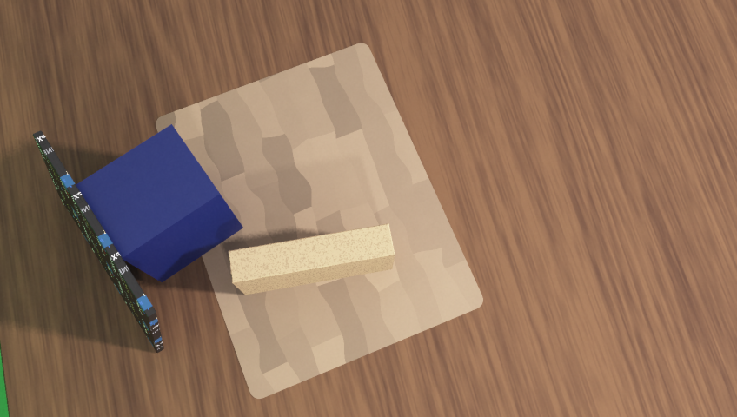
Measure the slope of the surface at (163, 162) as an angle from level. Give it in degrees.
0 deg.
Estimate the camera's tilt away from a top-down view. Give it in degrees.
16 deg.
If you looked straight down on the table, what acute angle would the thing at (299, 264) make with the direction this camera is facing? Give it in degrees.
80 deg.
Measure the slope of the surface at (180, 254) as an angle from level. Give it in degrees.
90 deg.
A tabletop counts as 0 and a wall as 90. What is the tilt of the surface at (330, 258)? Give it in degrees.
0 deg.
